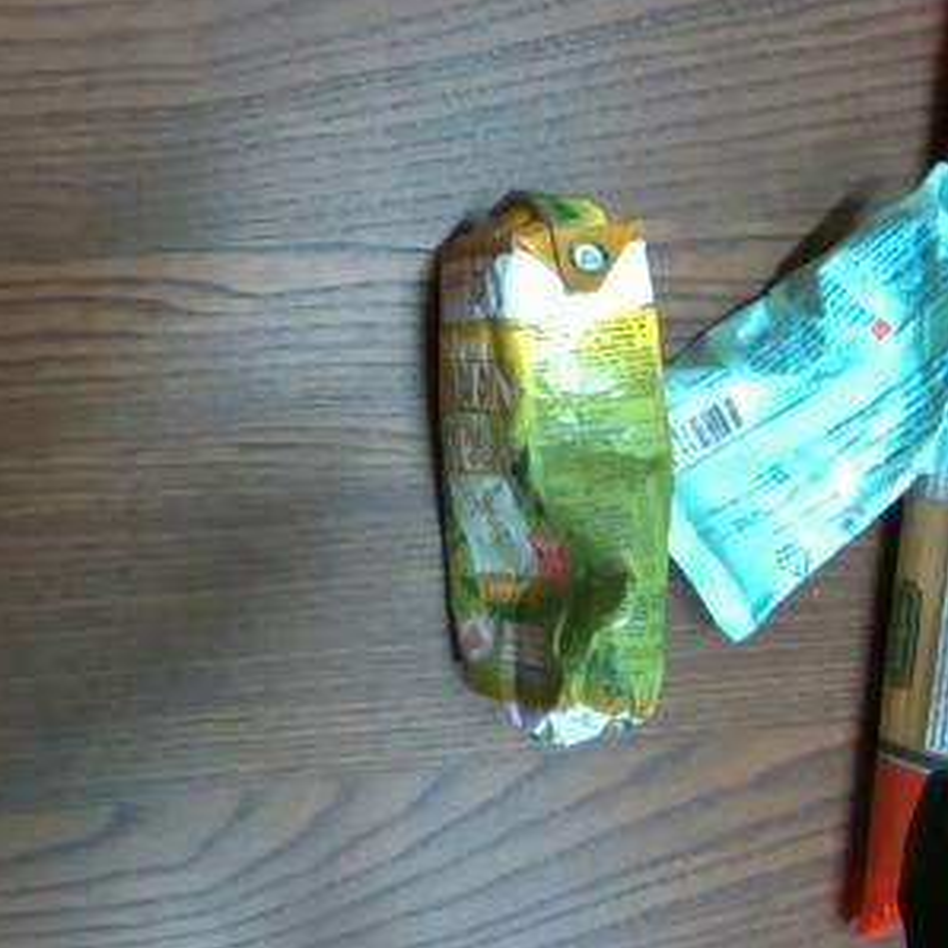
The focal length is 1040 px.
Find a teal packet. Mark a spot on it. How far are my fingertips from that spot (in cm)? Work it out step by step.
Where the fingertips would meet: at (335, 827), depth ≈ 9.5 cm
Teal packet: at (873, 373), depth ≈ 29.6 cm
Forward = object depth − fingertip depth = 29.6 − 9.5 = 20.1 cm
Right of the fingertips ≈ 15.3 cm
Down from the fingertips ≈ -5.9 cm
Distance = √(forward² + right² + down²) = √(20.1² + 15.3² + (-5.9)²) = 25.9 cm
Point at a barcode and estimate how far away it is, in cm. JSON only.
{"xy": [711, 424], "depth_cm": 29.4}
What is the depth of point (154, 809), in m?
0.310
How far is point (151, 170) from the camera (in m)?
0.287
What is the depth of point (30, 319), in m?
0.288
